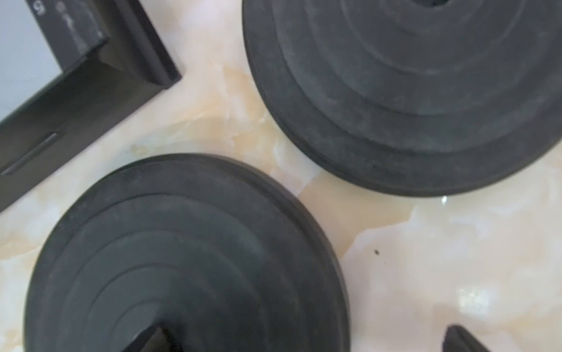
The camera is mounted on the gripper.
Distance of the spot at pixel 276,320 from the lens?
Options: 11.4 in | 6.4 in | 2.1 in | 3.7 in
3.7 in
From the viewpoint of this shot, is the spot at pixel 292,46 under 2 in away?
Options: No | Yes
No
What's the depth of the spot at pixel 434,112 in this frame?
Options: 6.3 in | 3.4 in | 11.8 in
3.4 in
